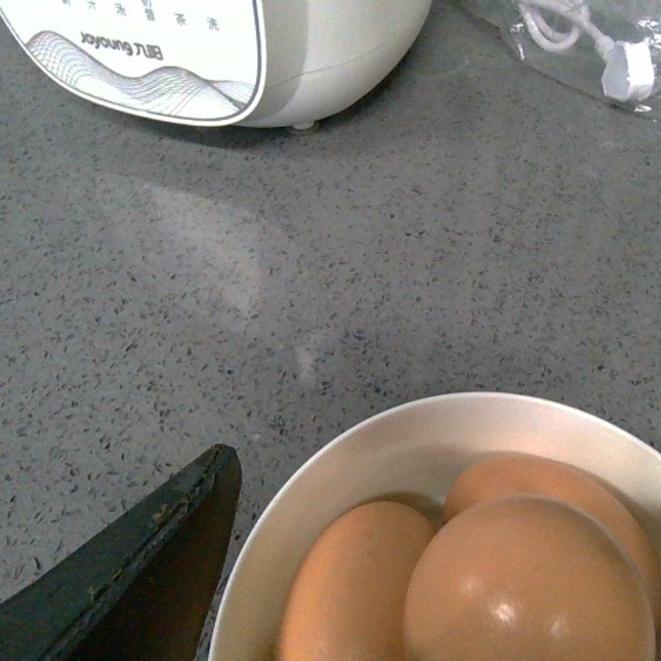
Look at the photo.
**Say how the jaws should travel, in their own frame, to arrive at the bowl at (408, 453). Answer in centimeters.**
0.8 centimeters to the left, then 2.5 centimeters down, then 2.9 centimeters forward.

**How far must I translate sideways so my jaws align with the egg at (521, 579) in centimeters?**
1.4 centimeters to the right.

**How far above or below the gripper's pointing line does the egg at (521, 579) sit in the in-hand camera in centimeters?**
2.3 centimeters down.

